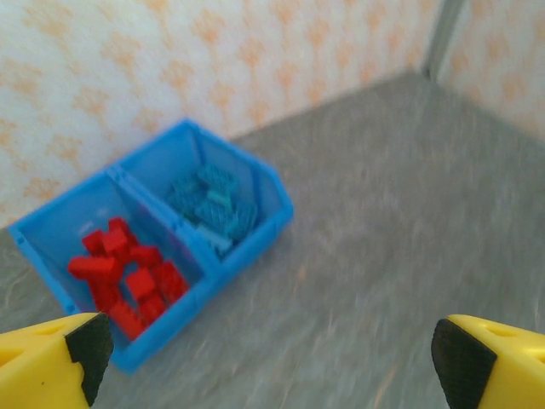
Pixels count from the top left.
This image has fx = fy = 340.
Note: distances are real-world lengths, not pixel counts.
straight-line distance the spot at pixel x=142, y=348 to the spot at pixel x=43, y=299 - 0.22 m.
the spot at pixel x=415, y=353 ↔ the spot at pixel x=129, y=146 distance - 0.56 m.
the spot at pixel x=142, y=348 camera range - 0.38 m.
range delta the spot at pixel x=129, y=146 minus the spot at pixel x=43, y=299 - 0.13 m.
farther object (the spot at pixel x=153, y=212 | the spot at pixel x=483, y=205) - The spot at pixel x=483, y=205.
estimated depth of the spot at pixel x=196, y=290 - 0.43 m.
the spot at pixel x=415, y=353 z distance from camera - 0.41 m.
